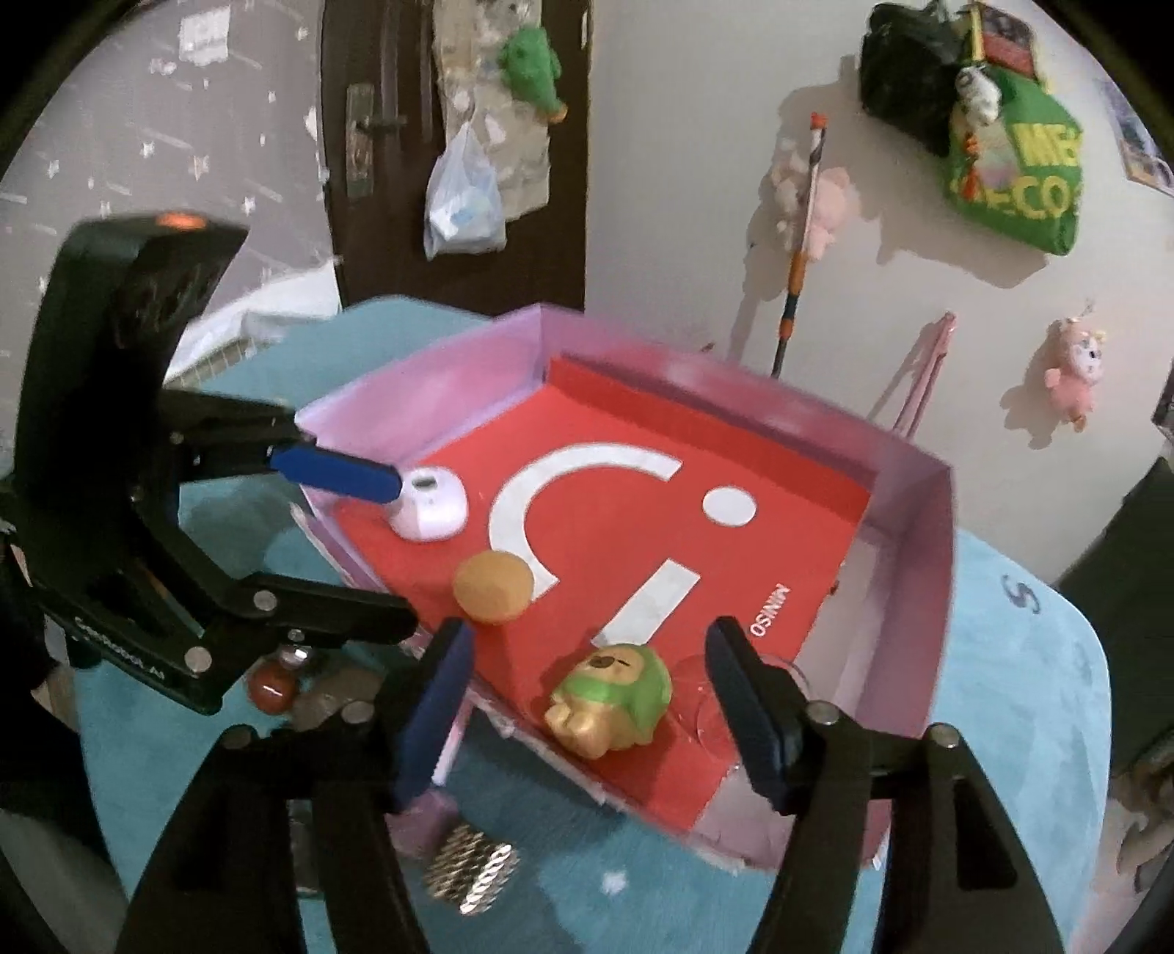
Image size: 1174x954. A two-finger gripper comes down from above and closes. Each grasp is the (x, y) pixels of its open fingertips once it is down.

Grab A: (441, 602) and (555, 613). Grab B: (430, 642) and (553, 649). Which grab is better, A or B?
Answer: A

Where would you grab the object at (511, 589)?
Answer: [[440, 615], [556, 586]]

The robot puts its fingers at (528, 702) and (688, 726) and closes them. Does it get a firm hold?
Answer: Yes

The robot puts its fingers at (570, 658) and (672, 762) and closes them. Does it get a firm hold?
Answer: Yes

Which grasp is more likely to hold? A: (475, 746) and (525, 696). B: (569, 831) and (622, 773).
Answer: B

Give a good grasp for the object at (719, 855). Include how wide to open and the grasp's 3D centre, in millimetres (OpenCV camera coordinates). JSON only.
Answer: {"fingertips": [[572, 830], [617, 775]], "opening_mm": 28, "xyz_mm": [3, 107, 140]}

